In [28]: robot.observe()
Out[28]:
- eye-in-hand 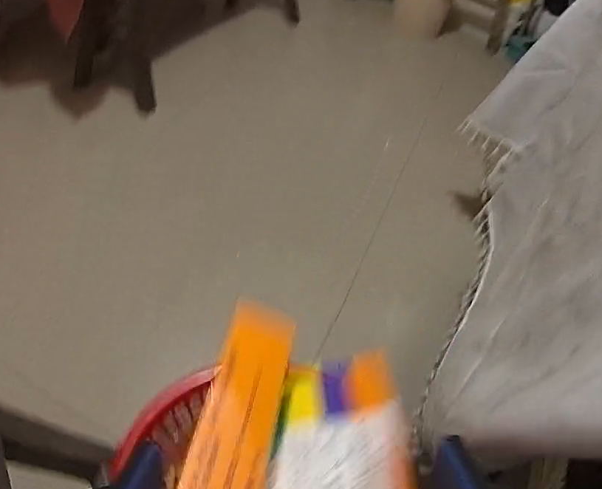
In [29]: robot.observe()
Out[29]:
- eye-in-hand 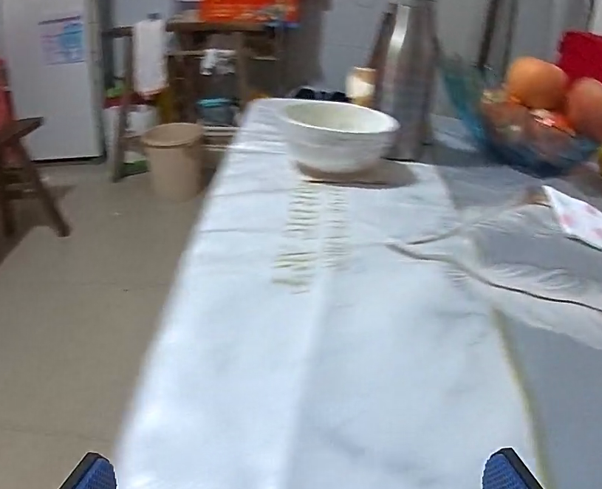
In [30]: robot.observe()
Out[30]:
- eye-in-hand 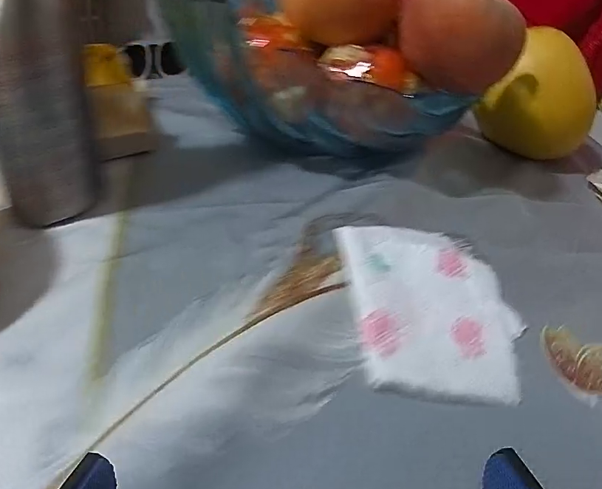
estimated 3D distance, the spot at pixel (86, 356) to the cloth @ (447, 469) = 15.3 cm
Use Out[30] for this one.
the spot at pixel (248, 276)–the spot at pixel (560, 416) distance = 16.1 cm
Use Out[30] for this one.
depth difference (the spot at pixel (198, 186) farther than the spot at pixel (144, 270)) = 6.5 cm
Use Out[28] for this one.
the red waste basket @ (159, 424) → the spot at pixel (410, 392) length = 57.9 cm
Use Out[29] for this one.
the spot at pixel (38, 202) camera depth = 186.7 cm
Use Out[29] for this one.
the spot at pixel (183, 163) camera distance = 182.1 cm
